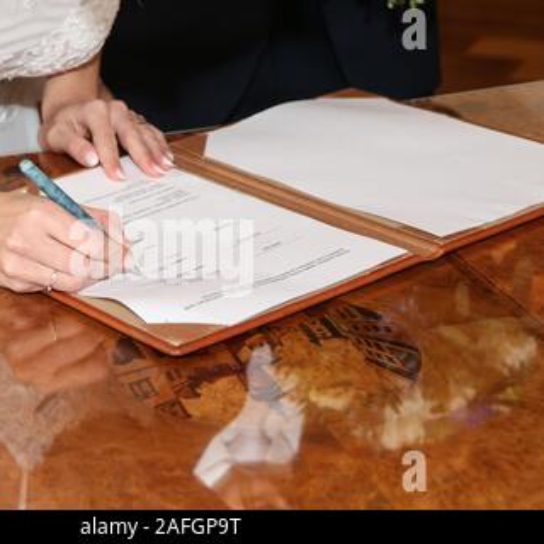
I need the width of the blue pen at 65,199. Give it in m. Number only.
0.01
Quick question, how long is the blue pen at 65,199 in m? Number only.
0.14
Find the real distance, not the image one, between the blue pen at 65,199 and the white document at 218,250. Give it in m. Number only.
0.14
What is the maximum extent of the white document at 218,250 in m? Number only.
0.29
